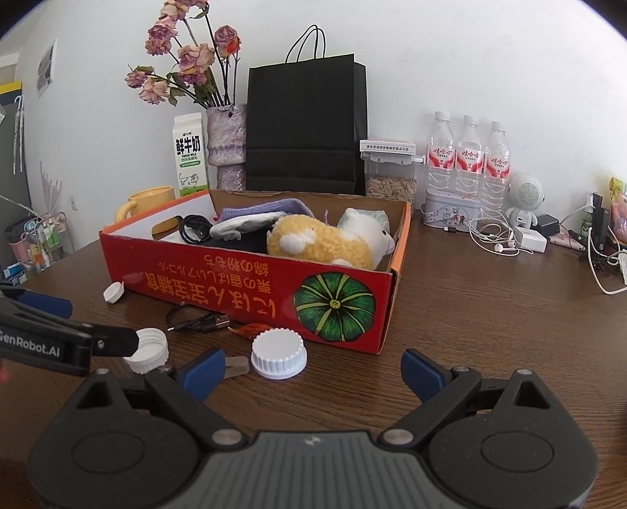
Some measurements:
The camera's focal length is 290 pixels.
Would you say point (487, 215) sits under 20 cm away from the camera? nope
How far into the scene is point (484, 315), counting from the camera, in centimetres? 25.9 cm
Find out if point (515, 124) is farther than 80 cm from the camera nope
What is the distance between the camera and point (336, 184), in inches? 22.0 in
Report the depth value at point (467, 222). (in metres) 0.468 m
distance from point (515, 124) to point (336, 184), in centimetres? 42.8 cm
